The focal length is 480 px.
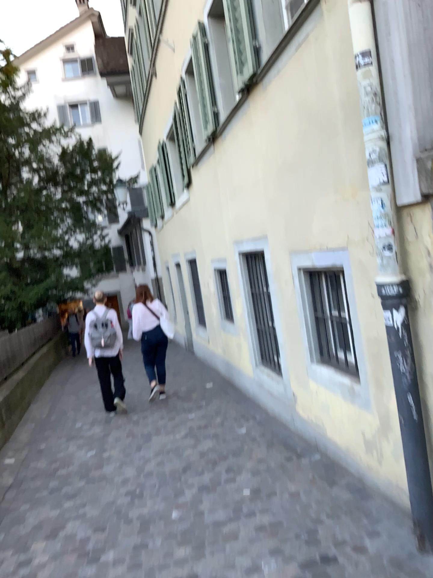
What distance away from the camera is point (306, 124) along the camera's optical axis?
10.5 feet

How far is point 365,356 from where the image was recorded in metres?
2.97

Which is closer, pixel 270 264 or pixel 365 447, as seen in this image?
pixel 365 447

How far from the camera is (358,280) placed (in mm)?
2887

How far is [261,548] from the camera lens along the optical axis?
2.65 meters

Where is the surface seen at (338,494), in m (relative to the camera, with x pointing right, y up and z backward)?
(0.78, -1.34, -3.08)

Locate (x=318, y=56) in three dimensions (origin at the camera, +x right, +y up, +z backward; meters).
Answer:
(0.61, 1.35, -2.89)

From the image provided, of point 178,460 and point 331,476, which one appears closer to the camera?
point 331,476

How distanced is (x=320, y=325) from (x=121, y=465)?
2234 mm

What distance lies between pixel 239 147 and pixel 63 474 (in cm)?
355

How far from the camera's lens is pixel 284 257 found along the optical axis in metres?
4.05

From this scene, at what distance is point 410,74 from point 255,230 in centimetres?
270

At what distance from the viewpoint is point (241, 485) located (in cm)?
350

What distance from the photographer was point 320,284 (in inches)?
144

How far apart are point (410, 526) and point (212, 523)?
1.18 metres

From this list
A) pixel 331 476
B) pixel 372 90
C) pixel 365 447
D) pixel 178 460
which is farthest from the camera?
pixel 178 460

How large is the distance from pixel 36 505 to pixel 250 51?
4.06m

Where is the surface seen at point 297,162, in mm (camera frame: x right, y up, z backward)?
(585, 854, -3449)

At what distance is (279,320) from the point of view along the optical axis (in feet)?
14.5

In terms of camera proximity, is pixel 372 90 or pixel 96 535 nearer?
pixel 372 90

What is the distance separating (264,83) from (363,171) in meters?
1.64

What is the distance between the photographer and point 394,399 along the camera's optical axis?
2430 millimetres

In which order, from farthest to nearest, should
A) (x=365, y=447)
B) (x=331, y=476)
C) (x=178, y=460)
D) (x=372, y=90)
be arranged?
(x=178, y=460), (x=331, y=476), (x=365, y=447), (x=372, y=90)
